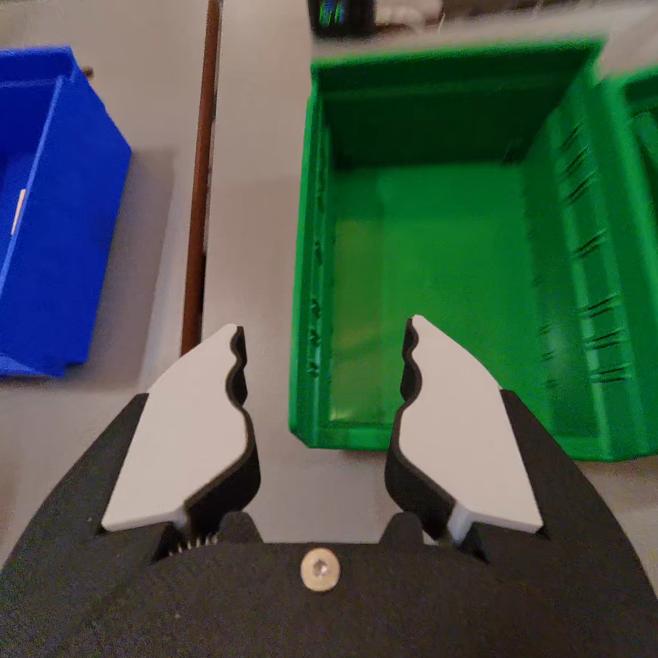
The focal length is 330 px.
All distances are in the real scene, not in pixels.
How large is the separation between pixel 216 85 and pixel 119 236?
251 mm

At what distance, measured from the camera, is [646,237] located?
19.9 centimetres

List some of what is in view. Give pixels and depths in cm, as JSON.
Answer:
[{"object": "blue bin", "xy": [22, 220], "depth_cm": 25.8}, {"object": "empty green bin", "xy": [433, 279], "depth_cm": 31.1}, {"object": "lit screen", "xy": [339, 4], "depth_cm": 37.7}]

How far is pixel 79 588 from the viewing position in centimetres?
4.9

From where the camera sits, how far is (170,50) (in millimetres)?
444

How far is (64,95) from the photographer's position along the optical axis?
0.979 ft

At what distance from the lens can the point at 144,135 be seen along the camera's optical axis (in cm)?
40.7

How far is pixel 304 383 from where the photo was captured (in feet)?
0.691

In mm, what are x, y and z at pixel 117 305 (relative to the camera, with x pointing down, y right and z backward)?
(-23, -223, -343)

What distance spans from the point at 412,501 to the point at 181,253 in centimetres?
35.5

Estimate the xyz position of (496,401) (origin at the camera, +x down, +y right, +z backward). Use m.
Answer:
(0.020, 0.044, -0.085)

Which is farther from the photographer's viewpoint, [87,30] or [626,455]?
[87,30]

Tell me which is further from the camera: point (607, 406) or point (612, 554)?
point (607, 406)

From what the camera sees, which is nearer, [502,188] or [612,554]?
[612,554]

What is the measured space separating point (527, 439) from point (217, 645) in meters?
0.071

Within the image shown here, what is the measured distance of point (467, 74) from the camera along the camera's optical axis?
269 mm

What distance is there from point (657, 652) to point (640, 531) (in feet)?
0.963

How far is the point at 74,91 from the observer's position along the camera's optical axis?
0.311 meters
